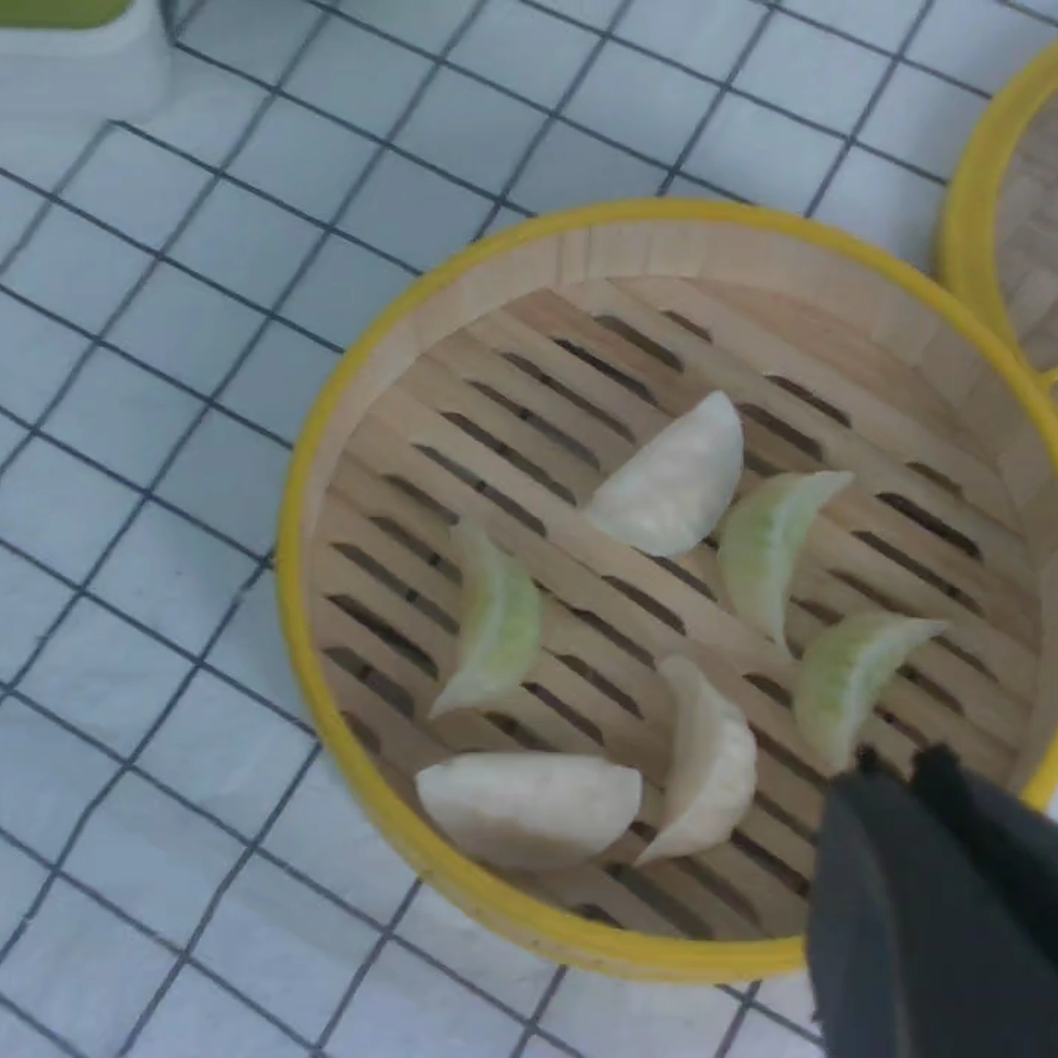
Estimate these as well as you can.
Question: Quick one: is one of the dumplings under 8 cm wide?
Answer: Yes

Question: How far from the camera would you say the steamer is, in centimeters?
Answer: It's 36.9 cm away.

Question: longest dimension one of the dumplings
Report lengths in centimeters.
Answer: Roughly 5.0 cm at its longest.

